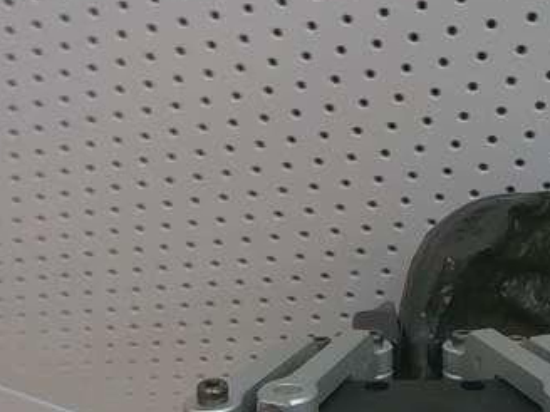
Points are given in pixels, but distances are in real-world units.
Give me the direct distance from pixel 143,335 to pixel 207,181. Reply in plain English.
The Euclidean distance from pixel 143,335 to pixel 207,181 measures 14.2 cm.
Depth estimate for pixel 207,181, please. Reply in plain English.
From the look of it, pixel 207,181 is 41.5 cm from the camera.
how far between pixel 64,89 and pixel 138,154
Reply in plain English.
Going straight from pixel 64,89 to pixel 138,154 covers 5.8 cm.
